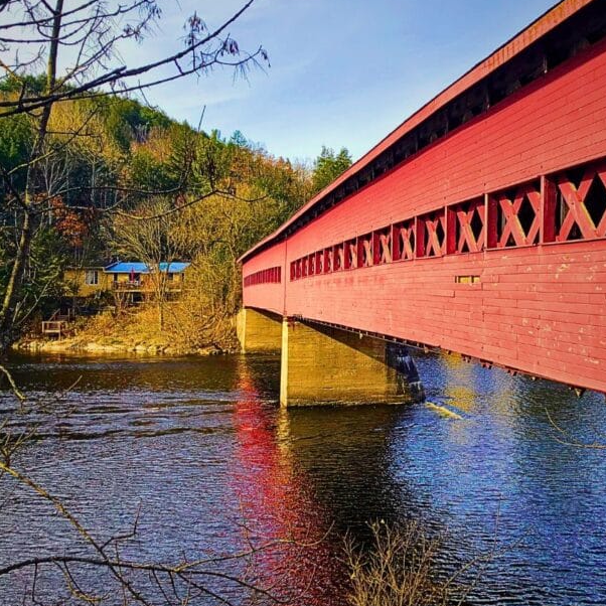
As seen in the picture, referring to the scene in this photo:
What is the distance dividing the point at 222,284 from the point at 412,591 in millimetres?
32793

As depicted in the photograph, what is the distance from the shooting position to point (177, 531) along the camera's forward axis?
992 cm

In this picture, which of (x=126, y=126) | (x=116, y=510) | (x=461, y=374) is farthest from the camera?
(x=126, y=126)

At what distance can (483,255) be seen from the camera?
7.44 meters

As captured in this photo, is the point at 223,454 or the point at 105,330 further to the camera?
the point at 105,330

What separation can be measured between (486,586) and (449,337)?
286 cm

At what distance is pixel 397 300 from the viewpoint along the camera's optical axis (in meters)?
10.4

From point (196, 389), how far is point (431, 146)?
15338 millimetres

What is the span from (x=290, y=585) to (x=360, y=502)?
3.34 m

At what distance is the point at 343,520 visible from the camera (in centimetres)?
1061

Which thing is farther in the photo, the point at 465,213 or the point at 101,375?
the point at 101,375

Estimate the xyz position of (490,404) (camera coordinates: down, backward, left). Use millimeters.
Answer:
(2712, -19128, -5032)

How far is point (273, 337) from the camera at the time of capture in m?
34.1

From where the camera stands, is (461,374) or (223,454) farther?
(461,374)

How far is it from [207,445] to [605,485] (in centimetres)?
778

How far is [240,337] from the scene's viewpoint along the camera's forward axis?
116 feet

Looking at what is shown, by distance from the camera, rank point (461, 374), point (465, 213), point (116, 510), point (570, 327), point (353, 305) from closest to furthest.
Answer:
point (570, 327)
point (465, 213)
point (116, 510)
point (353, 305)
point (461, 374)

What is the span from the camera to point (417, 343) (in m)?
9.99

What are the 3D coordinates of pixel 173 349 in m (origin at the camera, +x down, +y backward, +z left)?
(2.27, -34.20, 6.27)

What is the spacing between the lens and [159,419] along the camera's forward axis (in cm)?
1776

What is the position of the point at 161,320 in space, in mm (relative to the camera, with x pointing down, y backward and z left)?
(915, -36731, 7366)

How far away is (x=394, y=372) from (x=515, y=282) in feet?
43.3

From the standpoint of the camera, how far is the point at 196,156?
2099mm
